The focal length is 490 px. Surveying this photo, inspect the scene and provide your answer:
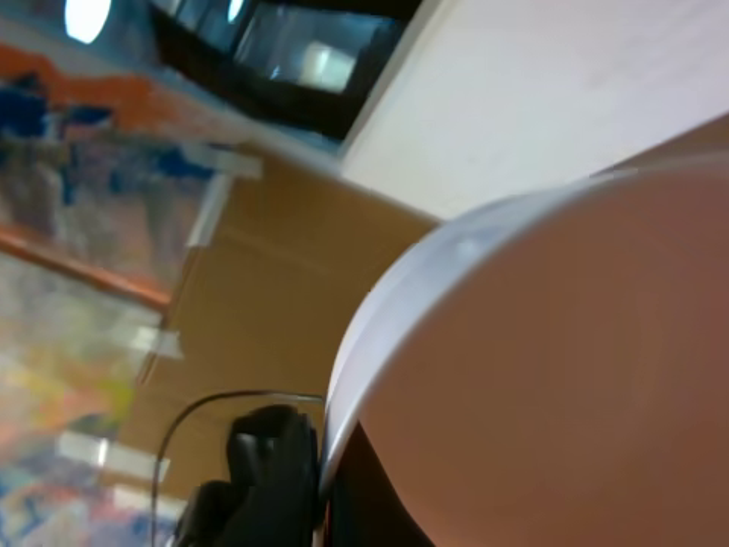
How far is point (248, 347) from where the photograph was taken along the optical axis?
43.07 inches

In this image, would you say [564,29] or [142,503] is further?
[142,503]

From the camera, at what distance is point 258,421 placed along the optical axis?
0.45 metres

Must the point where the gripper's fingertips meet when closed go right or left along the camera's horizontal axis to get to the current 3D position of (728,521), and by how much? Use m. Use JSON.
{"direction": "right", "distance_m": 0.113}

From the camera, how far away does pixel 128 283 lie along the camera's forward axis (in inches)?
41.19

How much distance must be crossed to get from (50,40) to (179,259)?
23.07 inches

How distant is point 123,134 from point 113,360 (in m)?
0.51

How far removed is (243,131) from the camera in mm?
1145

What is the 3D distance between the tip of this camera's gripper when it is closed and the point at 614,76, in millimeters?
664

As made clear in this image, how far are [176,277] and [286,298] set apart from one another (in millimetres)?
251

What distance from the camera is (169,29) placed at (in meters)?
0.99

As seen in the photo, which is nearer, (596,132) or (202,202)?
(596,132)

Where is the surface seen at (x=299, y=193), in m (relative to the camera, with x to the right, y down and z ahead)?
(-0.155, -0.189, 1.164)

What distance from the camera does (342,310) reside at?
1.16m

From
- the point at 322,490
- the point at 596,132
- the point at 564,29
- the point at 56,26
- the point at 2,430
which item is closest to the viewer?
the point at 322,490

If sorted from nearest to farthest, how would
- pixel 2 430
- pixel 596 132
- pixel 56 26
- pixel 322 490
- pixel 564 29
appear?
pixel 322 490
pixel 564 29
pixel 596 132
pixel 2 430
pixel 56 26

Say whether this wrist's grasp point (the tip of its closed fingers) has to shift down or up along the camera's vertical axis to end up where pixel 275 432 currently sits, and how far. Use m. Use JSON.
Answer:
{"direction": "down", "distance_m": 0.107}

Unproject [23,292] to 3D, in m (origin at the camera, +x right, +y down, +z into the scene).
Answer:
(-0.734, 0.041, 0.991)

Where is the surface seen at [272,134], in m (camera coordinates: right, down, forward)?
(-0.221, -0.332, 1.163)

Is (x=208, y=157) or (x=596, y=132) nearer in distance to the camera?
(x=596, y=132)

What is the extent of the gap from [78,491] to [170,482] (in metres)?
0.20

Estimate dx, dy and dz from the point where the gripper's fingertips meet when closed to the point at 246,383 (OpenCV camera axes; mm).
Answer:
(-255, 213, 991)

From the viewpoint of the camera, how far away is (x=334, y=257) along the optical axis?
3.832ft

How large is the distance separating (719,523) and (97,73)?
4.203ft

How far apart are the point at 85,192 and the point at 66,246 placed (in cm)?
12.9

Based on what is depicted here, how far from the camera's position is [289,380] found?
1109 mm

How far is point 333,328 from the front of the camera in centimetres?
114.7
